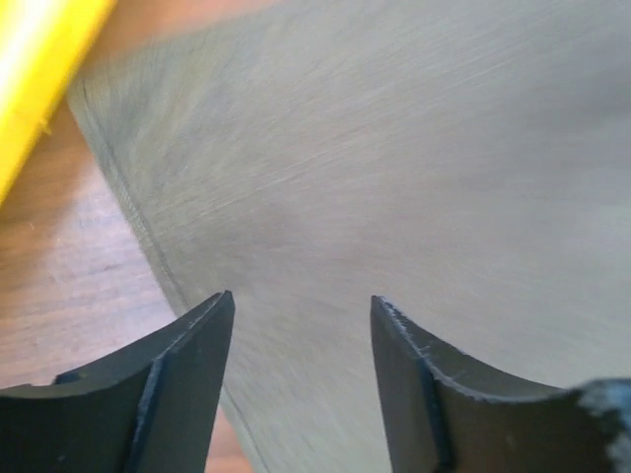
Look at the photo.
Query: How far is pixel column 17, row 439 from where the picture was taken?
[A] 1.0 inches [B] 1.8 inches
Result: B
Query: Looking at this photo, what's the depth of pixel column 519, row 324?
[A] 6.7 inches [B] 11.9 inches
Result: B
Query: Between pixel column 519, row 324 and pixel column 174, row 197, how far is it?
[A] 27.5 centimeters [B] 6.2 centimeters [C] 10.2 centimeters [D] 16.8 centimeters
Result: A
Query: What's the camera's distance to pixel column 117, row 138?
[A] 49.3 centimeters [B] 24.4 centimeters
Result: B
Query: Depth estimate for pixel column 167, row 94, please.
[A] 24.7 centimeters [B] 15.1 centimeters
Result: A
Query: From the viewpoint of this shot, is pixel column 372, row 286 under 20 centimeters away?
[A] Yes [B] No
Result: B
